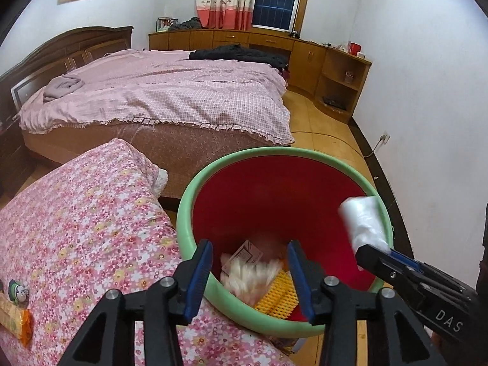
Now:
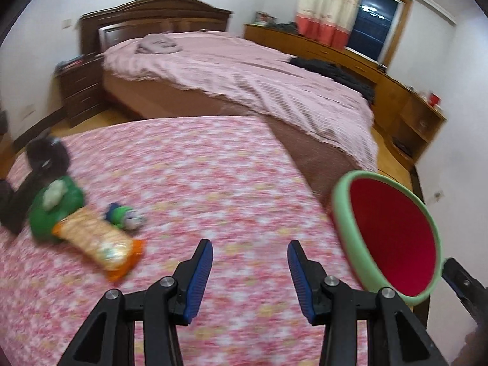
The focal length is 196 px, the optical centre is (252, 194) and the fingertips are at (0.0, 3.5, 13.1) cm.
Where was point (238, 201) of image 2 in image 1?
[81, 251]
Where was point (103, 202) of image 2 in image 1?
[8, 282]
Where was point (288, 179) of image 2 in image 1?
[127, 205]
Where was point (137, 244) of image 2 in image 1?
[26, 314]
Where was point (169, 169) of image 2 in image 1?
[39, 233]
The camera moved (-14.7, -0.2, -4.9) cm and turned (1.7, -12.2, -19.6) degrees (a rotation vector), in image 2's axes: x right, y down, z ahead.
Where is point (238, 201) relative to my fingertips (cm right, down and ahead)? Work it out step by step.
Same point in image 1: (81, 251)
Lens distortion: too large to triangulate
Estimated depth ≈ 22.9 cm
Right of the camera = (x − centre x) × depth / focal length = (238 − 252) × 22.9 / 196 = -1.6 cm
Down from the camera = (y − centre y) × depth / focal length = (201 − 194) × 22.9 / 196 = 0.8 cm
Offset = (right, down, depth) − fingertips = (-1.6, 0.8, 22.9) − (0.0, 3.5, 13.1) = (-1.6, -2.7, 9.8) cm
If I closed now, would that point be between the fingertips? no
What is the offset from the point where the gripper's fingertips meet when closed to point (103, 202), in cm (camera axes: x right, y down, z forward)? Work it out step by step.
Same point in image 1: (8, 282)
Lens distortion: too large to triangulate
Estimated depth ≈ 18.4 cm
Right of the camera ≈ -17.7 cm
Down from the camera ≈ 0.9 cm
Offset = (right, down, depth) − fingertips = (-17.7, 0.9, 18.4) − (0.0, 3.5, 13.1) = (-17.7, -2.6, 5.3) cm
If I closed now, would that point be between the fingertips? no
